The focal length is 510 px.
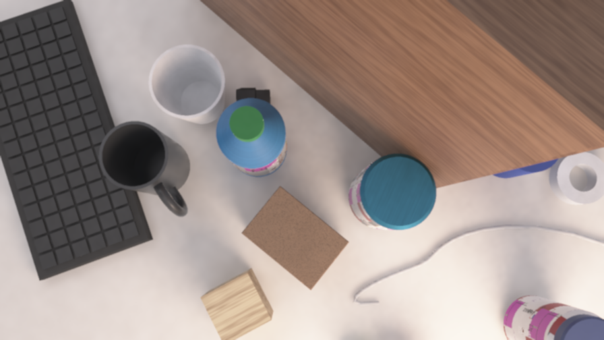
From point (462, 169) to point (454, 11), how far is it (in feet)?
0.68

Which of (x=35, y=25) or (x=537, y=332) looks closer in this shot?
(x=537, y=332)

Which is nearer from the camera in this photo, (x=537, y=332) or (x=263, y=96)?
(x=537, y=332)

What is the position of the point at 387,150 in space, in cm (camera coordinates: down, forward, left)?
(-2.2, 55.4, -9.3)

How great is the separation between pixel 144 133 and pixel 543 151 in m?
0.40

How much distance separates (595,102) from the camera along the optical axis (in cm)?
23.8

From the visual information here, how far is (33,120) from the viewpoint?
0.58 meters

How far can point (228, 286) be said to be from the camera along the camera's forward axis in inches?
20.78

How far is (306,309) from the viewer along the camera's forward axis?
0.58m

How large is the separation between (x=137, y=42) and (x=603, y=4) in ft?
1.66

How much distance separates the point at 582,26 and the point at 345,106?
304 mm

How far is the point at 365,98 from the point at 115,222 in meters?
0.31

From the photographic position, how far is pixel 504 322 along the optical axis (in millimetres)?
574

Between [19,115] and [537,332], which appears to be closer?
[537,332]

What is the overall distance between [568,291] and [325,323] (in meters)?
0.28

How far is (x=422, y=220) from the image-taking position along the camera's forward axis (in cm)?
48.6

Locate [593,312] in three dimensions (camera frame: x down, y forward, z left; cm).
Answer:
(16.3, 58.6, -33.5)

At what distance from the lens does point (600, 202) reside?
599mm

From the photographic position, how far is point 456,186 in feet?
1.96

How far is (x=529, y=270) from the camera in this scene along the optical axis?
589mm

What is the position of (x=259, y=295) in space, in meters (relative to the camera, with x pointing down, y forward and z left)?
(0.131, 0.535, 0.044)
